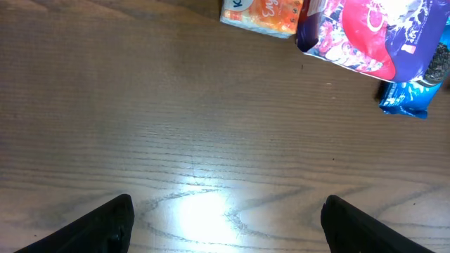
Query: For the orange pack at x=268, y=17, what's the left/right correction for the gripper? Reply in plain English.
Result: The off-center distance of the orange pack at x=268, y=17 from the gripper centerline is 39 millimeters to the right.
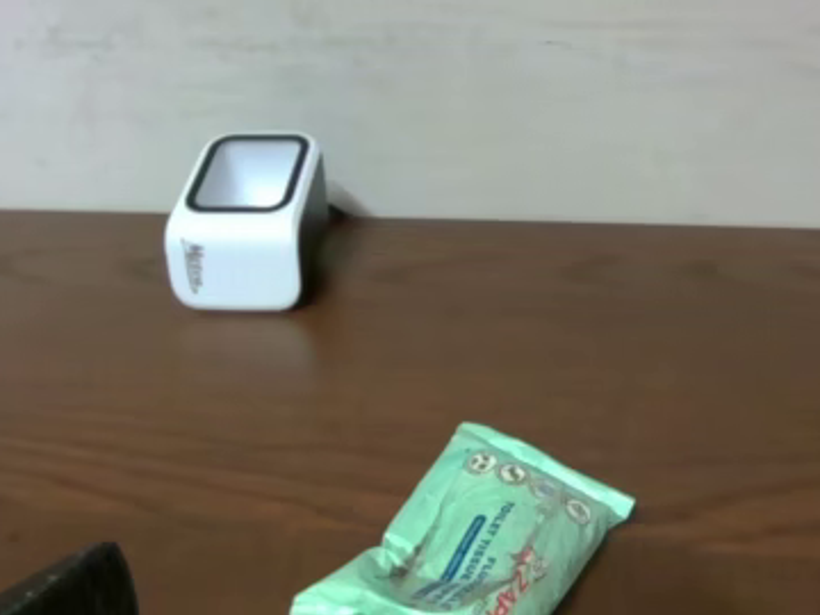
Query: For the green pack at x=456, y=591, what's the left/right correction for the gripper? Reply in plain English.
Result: The off-center distance of the green pack at x=456, y=591 from the gripper centerline is 13 millimeters to the left.
